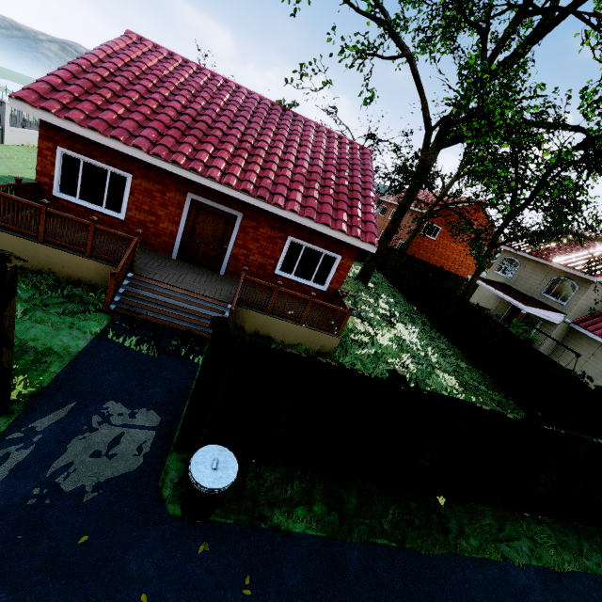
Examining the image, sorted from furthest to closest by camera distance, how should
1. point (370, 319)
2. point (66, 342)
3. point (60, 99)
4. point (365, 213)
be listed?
point (370, 319) → point (365, 213) → point (60, 99) → point (66, 342)

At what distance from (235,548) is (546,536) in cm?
708

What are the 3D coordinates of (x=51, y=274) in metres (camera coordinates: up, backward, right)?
(0.70, -7.89, -6.55)

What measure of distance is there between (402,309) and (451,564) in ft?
48.2

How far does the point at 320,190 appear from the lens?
34.1ft

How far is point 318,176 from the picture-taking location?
35.1 feet

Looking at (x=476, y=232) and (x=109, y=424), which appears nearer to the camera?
(x=109, y=424)

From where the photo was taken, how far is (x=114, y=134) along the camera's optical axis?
26.0 ft

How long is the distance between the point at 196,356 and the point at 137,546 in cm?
396

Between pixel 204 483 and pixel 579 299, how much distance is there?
24520 mm

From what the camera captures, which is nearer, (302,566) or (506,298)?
(302,566)

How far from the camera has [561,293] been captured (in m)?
23.3

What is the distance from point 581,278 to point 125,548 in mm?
26084

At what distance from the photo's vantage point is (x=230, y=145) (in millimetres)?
9711

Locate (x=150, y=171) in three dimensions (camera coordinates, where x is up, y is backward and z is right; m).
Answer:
(3.86, -8.98, -4.51)

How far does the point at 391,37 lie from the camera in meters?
14.3

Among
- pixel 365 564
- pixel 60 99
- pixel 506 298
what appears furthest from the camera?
pixel 506 298

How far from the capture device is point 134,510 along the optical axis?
4152 millimetres

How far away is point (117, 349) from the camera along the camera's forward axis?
6516 mm

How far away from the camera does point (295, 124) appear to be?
12242 millimetres

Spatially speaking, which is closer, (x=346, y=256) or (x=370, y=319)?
(x=346, y=256)

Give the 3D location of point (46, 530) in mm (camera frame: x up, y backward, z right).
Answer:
(-2768, -3623, -3063)

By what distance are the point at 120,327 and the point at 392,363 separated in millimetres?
8960
